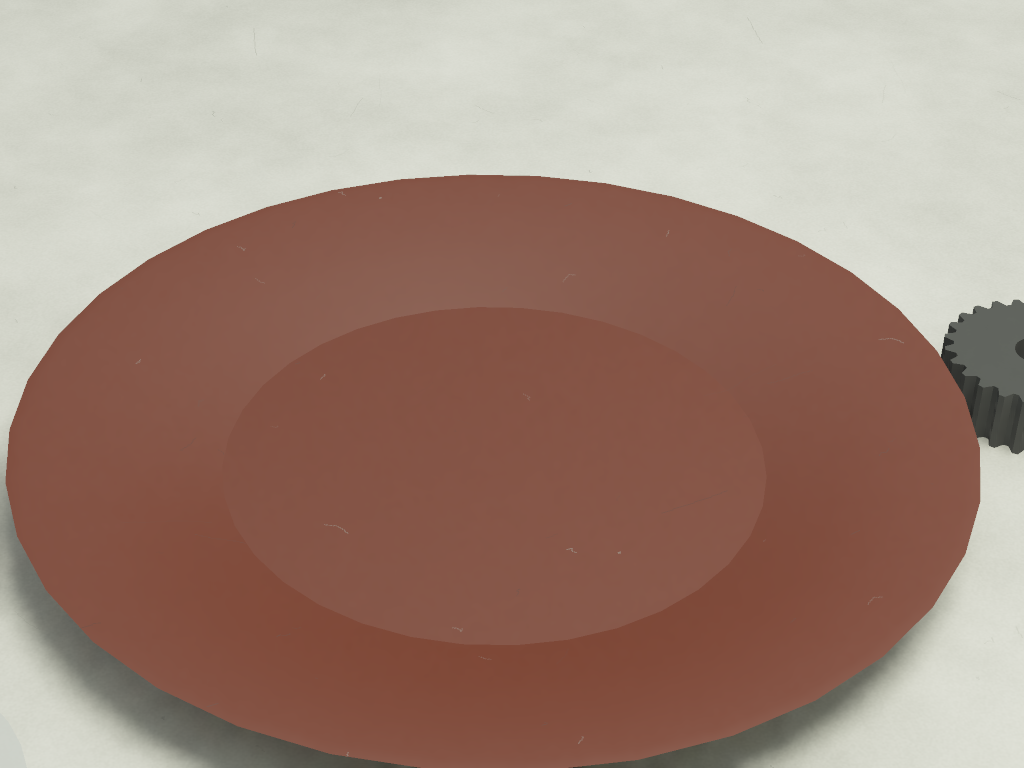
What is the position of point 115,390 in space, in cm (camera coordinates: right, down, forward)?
(-10.2, 0.2, 49.4)

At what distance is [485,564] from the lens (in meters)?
0.46

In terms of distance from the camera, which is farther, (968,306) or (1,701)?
(968,306)

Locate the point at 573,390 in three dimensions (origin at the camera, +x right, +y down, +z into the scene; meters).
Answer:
(0.016, 0.002, 0.513)

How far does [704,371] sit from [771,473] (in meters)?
0.05

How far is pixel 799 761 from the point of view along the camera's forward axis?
1.350ft

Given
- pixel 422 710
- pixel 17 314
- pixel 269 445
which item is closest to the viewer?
pixel 422 710

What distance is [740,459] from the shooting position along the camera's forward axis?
1.606 feet

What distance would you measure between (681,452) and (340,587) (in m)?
0.10

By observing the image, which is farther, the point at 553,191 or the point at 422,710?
the point at 553,191

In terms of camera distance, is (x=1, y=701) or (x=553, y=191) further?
(x=553, y=191)

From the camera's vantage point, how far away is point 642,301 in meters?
0.54

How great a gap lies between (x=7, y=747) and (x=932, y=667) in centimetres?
20.5

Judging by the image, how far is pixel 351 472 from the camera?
19.01 inches

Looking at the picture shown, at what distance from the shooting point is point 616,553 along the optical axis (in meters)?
0.46

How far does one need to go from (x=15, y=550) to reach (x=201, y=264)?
0.11 m

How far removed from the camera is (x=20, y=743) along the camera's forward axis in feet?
1.35

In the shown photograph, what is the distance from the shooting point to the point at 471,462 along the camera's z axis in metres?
0.49

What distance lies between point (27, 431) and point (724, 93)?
0.959 ft

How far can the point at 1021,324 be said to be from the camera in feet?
1.70

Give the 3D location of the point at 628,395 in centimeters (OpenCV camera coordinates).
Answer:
(3.1, 0.3, 51.1)

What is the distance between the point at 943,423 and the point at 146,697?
0.21 metres

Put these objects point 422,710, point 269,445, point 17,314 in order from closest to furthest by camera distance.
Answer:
point 422,710
point 269,445
point 17,314
